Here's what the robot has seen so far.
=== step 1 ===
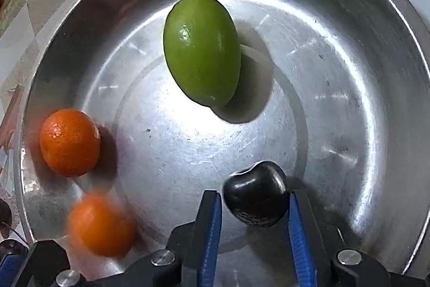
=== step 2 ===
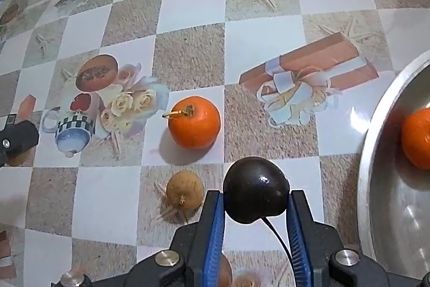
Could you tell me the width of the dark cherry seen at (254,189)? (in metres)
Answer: 0.026
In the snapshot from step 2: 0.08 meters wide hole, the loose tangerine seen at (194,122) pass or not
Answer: yes
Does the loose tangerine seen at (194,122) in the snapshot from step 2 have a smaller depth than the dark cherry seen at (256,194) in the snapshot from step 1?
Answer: no
